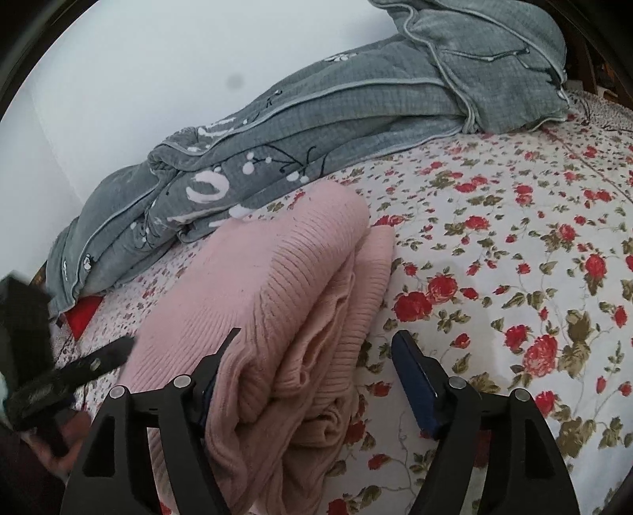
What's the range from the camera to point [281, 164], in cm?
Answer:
36.9 cm
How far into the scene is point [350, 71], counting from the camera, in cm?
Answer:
28.5 cm
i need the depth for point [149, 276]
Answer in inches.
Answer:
19.6 in
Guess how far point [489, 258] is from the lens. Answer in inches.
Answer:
5.1 in
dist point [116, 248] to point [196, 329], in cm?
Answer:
59.6 cm
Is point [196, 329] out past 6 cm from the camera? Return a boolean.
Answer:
true
